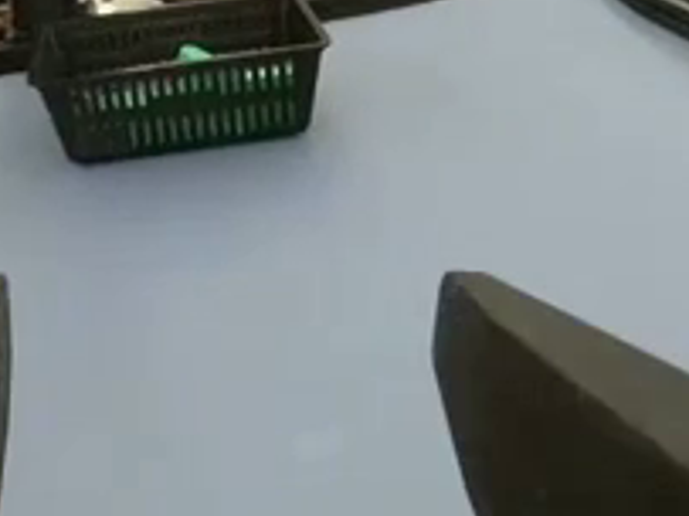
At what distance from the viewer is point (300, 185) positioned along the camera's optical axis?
1.688 ft

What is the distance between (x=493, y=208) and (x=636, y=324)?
0.315 feet

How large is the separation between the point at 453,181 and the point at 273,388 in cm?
16.7

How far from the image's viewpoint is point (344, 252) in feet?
1.512

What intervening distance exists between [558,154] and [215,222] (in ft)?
0.531

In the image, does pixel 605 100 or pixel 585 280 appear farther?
pixel 605 100

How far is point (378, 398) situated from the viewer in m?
0.376

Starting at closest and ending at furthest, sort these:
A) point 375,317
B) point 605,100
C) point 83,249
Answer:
1. point 375,317
2. point 83,249
3. point 605,100

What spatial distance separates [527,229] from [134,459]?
19.9 centimetres

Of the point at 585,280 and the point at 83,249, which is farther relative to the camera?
the point at 83,249

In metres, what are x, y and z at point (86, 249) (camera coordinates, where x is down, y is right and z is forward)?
(-0.003, -0.113, 0.472)

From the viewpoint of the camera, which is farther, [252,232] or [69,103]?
[69,103]

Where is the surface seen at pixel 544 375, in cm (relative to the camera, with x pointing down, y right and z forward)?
(0.9, 1.4, 9.0)

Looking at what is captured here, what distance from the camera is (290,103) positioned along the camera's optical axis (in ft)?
1.801

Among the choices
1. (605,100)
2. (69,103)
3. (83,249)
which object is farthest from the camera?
(605,100)

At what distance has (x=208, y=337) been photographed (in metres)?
0.410

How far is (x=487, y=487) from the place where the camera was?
101 millimetres

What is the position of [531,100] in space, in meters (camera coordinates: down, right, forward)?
(-0.082, 0.092, 0.587)

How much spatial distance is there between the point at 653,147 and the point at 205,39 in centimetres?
24.7

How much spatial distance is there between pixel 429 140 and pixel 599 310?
15.7 centimetres

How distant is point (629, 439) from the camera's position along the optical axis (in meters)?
0.080

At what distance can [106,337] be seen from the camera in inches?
16.21

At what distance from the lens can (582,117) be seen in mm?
562
